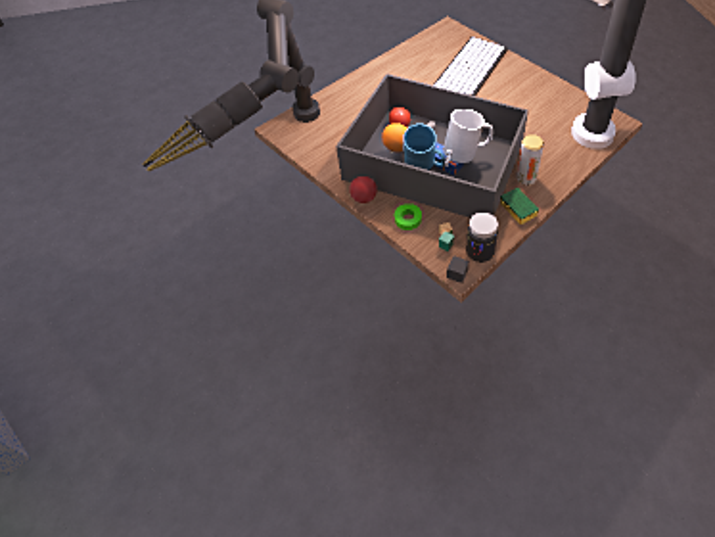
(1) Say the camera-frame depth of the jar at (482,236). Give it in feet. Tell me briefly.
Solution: Around 4.0 feet.
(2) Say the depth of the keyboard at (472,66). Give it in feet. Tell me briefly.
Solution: Around 5.5 feet.
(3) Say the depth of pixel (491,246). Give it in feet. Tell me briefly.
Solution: Around 4.1 feet.
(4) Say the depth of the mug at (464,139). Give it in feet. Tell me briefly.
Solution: Around 4.5 feet.
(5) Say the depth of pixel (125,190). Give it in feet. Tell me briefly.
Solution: Around 9.1 feet.
